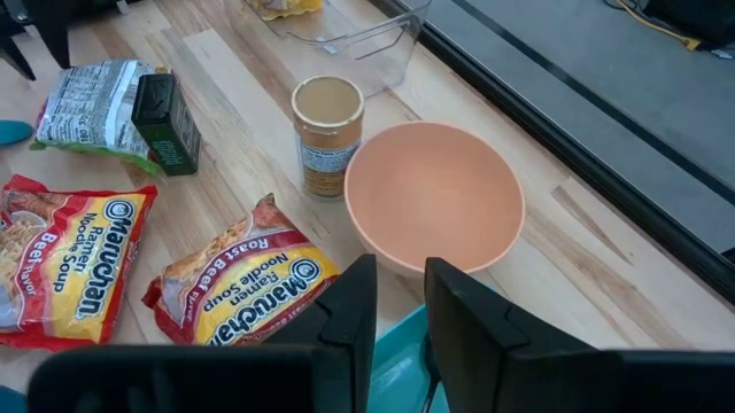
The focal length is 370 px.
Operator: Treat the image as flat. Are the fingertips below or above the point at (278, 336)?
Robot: above
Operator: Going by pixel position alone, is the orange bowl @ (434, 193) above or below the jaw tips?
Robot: above
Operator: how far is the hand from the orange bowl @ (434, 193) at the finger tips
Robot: 26.9 centimetres
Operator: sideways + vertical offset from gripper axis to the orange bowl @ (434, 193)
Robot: 5.5 centimetres right, 6.1 centimetres down
